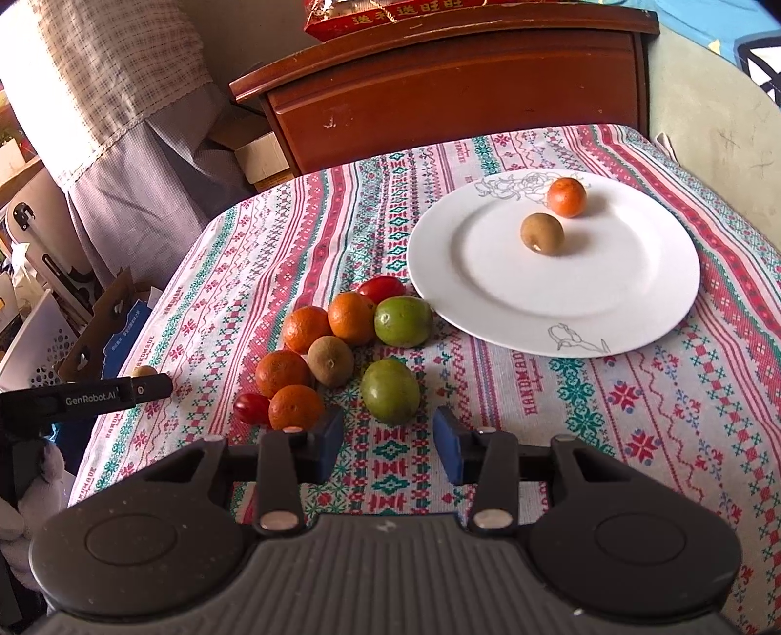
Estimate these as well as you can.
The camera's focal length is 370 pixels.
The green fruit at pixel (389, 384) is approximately 1.3in in width.
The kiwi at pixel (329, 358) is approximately 1.0in in width.
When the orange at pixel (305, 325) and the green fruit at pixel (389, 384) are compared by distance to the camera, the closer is the green fruit.
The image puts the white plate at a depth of 7.3in.
